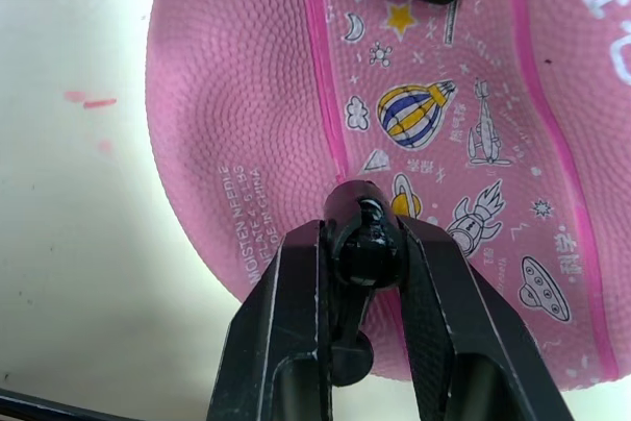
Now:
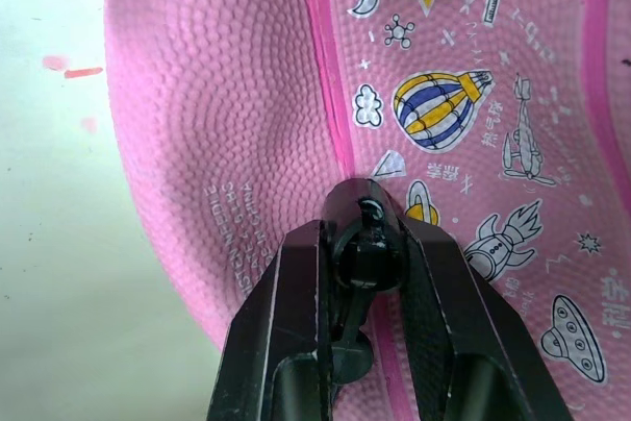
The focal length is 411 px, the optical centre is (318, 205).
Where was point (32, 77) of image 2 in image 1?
[55, 108]
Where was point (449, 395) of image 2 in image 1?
on the gripper
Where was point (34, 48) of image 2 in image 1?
[58, 84]
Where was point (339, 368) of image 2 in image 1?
on the gripper
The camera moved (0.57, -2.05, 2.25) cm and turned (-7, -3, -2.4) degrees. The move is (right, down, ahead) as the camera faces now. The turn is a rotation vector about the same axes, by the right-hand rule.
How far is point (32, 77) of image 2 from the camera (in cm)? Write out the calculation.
Same point in image 1: (55, 108)
Lens distortion: small
Without the rotation = (55, 108) rotated by (7, 3, 2.4) degrees = (80, 46)
Disparity in x = 80 - 32 = 48 px
Pixels from centre = 80 - 318 = -238 px
Depth = (focal length * move right - pixels from centre * move ahead) / disparity = (411 * 0.57 - (-238) * 2.25) / 48 = (234.27 - (-535.5)) / 48 = 769.77 / 48 = 16.0 cm
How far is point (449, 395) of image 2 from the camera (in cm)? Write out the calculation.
Same point in image 1: it moves with the camera, so can't triangulate
Depth ~ 6.2 cm
